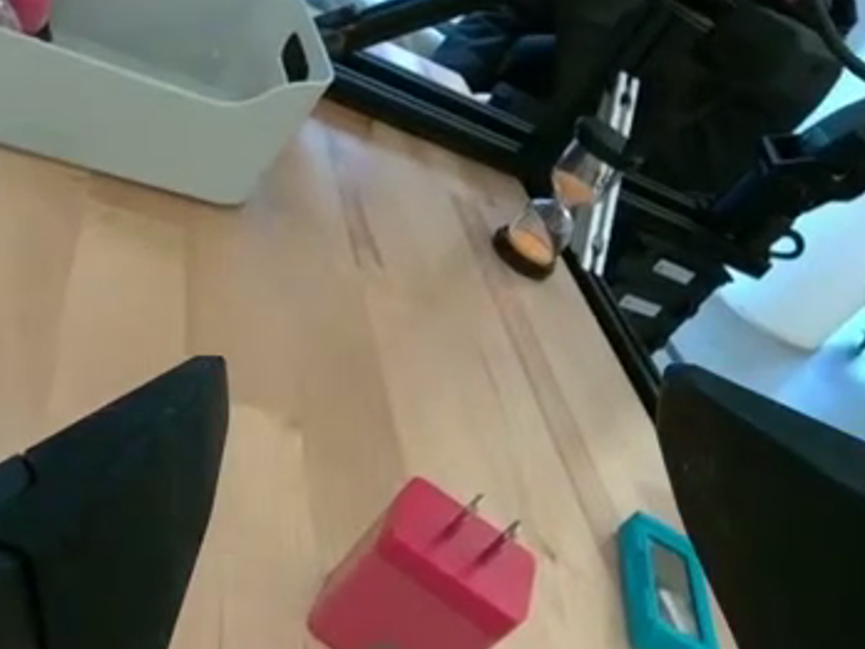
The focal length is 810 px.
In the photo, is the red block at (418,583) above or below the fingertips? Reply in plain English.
In the photo, the red block at (418,583) is below the fingertips.

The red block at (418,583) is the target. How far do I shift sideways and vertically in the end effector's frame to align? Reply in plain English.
To line the gripper up with the red block at (418,583) in its own frame, it should move 0.5 cm to the right and 10.9 cm down.

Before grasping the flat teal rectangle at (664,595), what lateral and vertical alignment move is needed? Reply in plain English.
Shift 11.3 cm to the right and 19.0 cm down.

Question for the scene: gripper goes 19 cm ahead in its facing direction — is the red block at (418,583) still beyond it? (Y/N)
N.

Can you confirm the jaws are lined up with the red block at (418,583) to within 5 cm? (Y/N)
N.

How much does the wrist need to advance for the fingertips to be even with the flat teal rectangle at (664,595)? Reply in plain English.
I'd say 16.6 cm.

